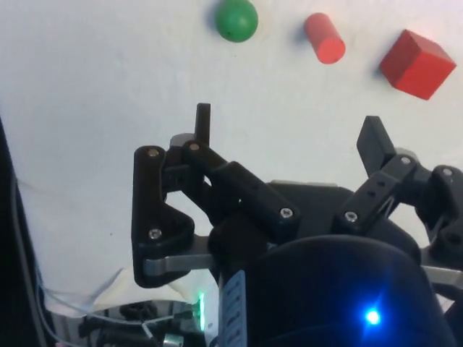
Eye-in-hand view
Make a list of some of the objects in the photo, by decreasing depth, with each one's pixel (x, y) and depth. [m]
1. red cube: [416, 65]; 0.469 m
2. red cylinder: [328, 46]; 0.434 m
3. green ball: [236, 21]; 0.431 m

